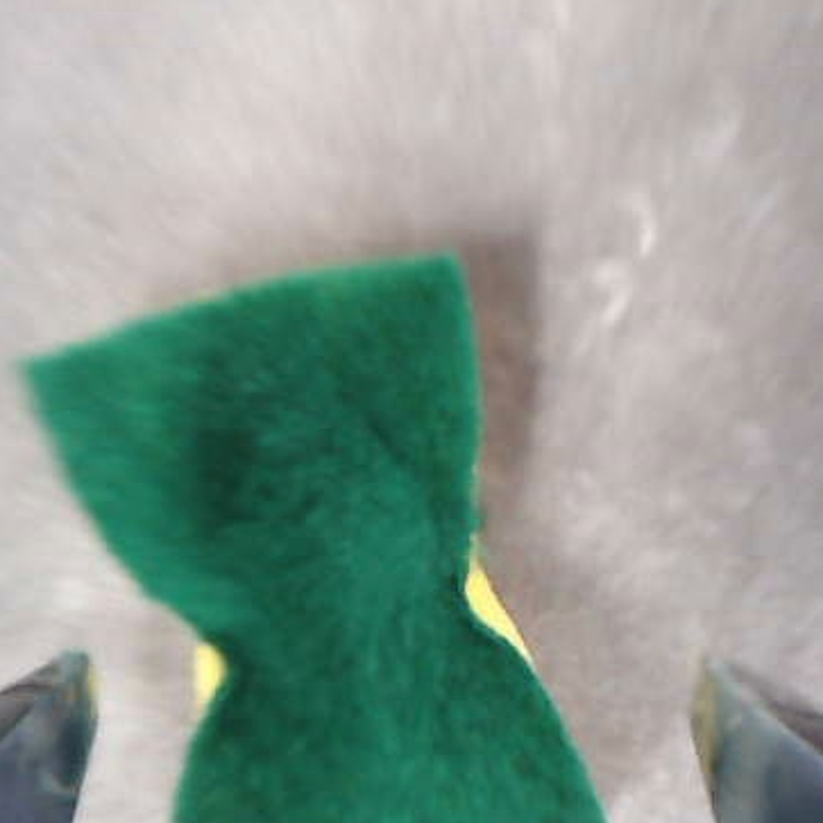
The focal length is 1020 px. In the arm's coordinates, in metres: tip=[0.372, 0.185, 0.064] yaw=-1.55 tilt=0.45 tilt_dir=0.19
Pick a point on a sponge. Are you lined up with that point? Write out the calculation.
Sponge: at (336, 622)
Spot straight below the gripper: (403, 663)
Offset right in the image ~ -0.010 m
Offset up in the image ~ 0.006 m
Image right, in the arm's axes = (cos(yaw), sin(yaw)) = (cos(-1.55), sin(-1.55)) = (0.021, -1.000)
Image up, in the arm's axes = (-sin(yaw), cos(yaw)) = (1.000, 0.021)
Move = offset right * image right + offset up * image up = -0.010 * (0.021, -1.000) + 0.006 * (1.000, 0.021) = (0.006, 0.010) m
Target = tip + move = (0.372, 0.185) + (0.006, 0.010) = (0.378, 0.195) m
Distance to move = sqrt(0.006**2 + 0.010**2) = 0.012 m
Lined up (within 0.02 m)? 0.012 < 0.02, so yes
